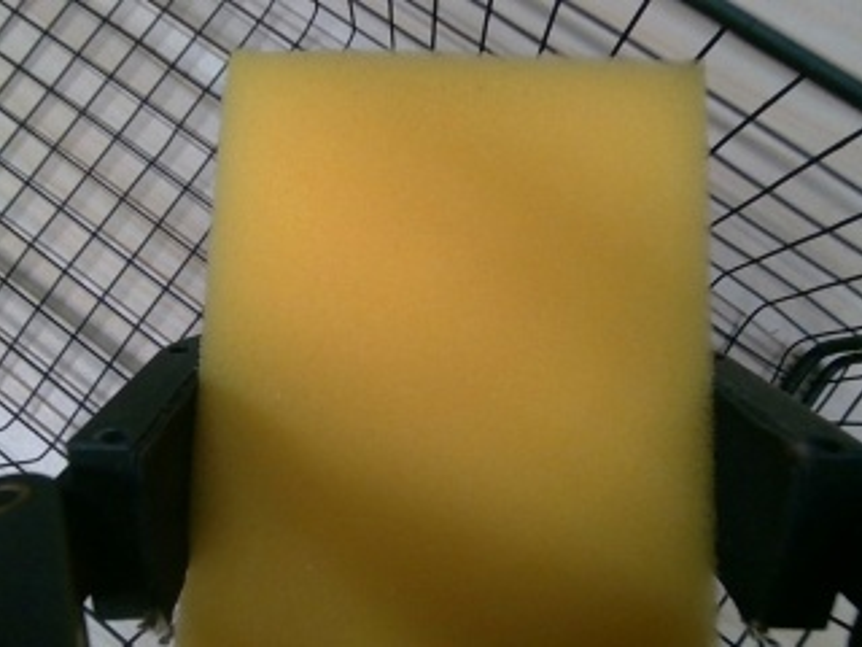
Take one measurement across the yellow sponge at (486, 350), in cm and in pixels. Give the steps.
Physical span ~ 6.0 cm
Opposite edges: (203, 350), (707, 350)
Apparent span = 707 - 203 = 504 px
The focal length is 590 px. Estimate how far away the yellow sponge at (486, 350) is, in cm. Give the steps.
Depth = focal length * physical span / apparent span = 590 * 6.0 / 504 = 7.0 cm
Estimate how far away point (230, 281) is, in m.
0.071
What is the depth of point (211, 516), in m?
0.071
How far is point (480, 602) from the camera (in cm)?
6.8
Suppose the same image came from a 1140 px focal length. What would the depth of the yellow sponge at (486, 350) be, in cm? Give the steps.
Depth = focal length * physical span / apparent span = 1140 * 6.0 / 504 = 13.6 cm
